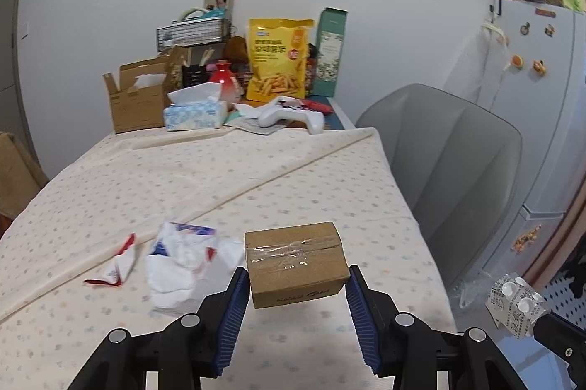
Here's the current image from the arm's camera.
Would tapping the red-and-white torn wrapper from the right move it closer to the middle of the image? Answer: no
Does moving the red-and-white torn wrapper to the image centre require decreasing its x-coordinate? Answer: no
